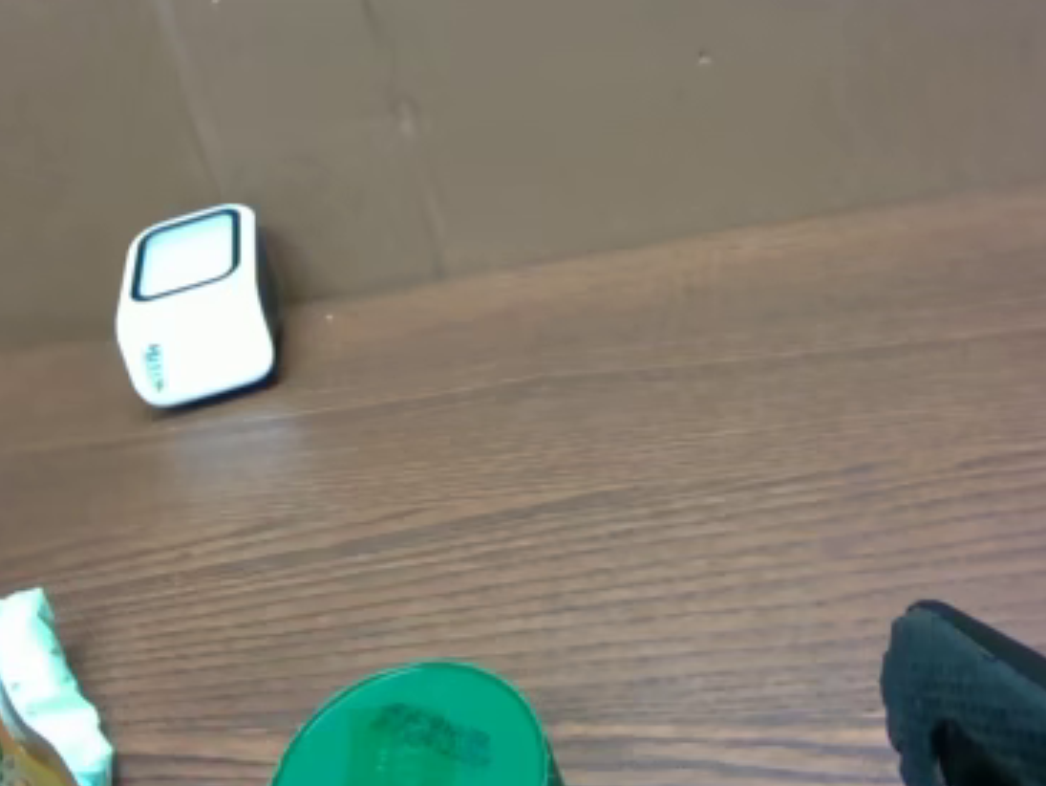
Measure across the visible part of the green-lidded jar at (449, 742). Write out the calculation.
Real size ≈ 6.2 cm
Opposite edges: (290, 742), (548, 742)
Size in pixels = 548 − 290 = 258 px
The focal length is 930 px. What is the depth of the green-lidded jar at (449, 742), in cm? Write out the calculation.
Distance from the camera = focal length × real size ÷ size in pixels = 930 × 6.2 ÷ 258 = 22.3 cm
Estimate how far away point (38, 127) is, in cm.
67.7
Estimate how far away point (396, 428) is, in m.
0.50
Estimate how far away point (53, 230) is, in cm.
71.8
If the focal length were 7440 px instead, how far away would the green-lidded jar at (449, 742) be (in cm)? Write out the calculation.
Distance from the camera = focal length × real size ÷ size in pixels = 7440 × 6.2 ÷ 258 = 178.8 cm
